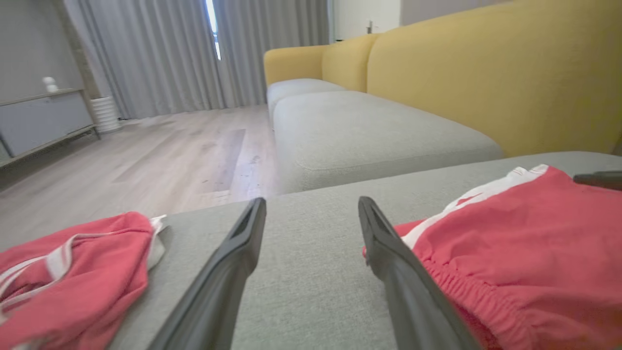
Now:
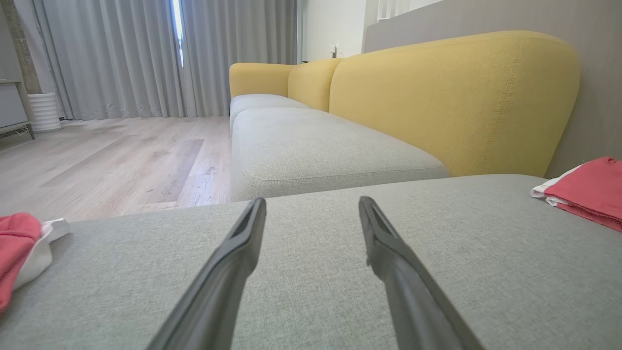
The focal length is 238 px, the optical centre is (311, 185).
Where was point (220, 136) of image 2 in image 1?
[260, 125]
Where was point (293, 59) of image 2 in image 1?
[325, 37]
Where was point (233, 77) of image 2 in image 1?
[268, 64]
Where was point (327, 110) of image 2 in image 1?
[365, 90]
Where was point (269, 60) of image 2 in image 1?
[301, 42]
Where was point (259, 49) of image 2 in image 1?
[290, 32]
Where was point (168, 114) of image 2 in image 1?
[210, 107]
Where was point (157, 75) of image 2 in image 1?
[197, 70]
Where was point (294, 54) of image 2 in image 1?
[326, 33]
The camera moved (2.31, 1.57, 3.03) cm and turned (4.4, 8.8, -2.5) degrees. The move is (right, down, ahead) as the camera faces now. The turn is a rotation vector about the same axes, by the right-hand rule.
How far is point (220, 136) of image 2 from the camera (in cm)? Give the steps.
Match in image 1: (260, 125)
Lens distortion: small
Corrected for the turn = (260, 125) rotated by (-4.4, -8.8, 2.5) degrees = (224, 139)
Shift in x = 224 − 220 = 4 px, too small to triangulate
Depth by eye ≈ 220.4 cm
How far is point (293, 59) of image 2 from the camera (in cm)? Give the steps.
Match in image 1: (325, 37)
Lens distortion: small
Corrected for the turn = (325, 37) rotated by (-4.4, -8.8, 2.5) degrees = (294, 61)
Shift in y = 61 − 59 = 2 px, too small to triangulate
Depth by eye ≈ 331.9 cm
